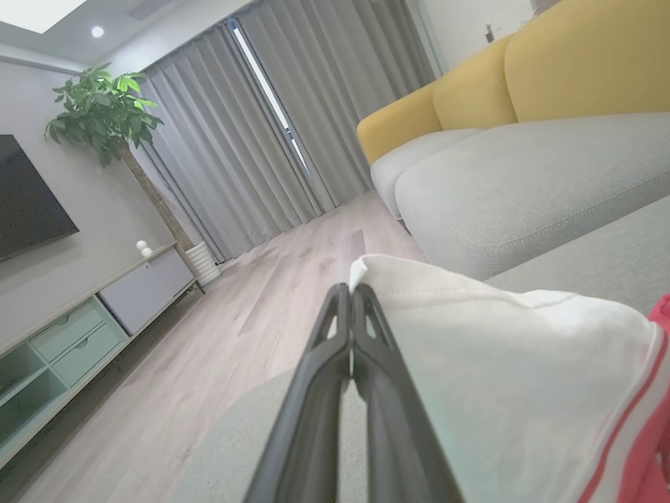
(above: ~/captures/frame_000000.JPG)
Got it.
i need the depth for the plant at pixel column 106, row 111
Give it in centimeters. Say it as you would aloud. Two hundred seventy-one centimetres.
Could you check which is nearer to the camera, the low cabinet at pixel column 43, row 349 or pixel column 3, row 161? The low cabinet at pixel column 43, row 349.
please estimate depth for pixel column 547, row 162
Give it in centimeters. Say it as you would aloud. Sixty-seven centimetres.
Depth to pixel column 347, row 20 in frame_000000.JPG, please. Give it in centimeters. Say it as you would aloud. Three hundred twenty-two centimetres.
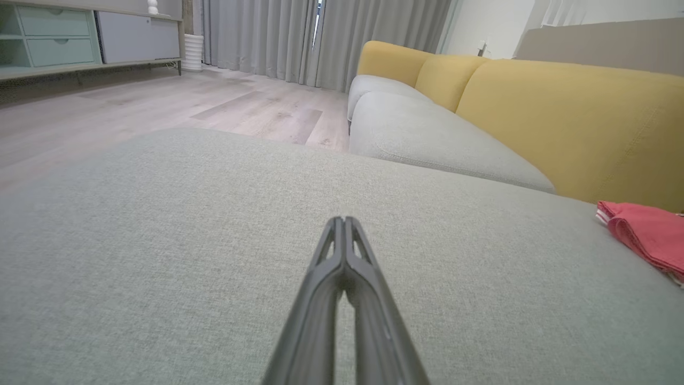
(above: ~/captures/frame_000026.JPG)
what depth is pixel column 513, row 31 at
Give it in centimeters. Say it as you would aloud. One hundred sixty-six centimetres.
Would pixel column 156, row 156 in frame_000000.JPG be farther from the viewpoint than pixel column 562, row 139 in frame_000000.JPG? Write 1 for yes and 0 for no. 1
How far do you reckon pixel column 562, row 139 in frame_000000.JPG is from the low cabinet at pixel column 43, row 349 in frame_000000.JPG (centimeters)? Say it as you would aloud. Two hundred fifteen centimetres.
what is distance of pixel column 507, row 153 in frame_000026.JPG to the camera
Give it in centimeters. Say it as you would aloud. Eighty-two centimetres.
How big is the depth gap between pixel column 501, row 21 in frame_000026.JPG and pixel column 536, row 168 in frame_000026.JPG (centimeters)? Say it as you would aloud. One hundred four centimetres.
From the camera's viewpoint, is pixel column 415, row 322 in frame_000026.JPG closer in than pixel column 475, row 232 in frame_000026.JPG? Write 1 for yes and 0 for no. 1
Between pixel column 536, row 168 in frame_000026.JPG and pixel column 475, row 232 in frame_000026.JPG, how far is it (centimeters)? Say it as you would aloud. Sixty-six centimetres.
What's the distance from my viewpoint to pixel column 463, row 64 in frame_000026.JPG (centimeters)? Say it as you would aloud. One hundred sixty-three centimetres.
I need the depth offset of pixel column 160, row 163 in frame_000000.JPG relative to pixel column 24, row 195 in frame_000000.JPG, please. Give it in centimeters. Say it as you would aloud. One hundred sixty-one centimetres.
